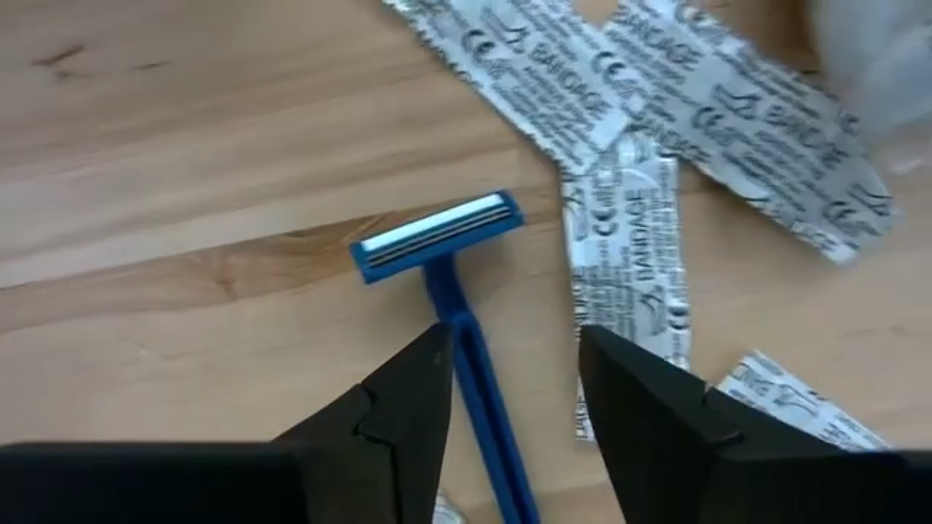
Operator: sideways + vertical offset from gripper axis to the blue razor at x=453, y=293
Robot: That's 1.4 centimetres to the left and 0.7 centimetres up.
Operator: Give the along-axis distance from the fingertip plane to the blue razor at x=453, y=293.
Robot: Close to 1.7 centimetres.
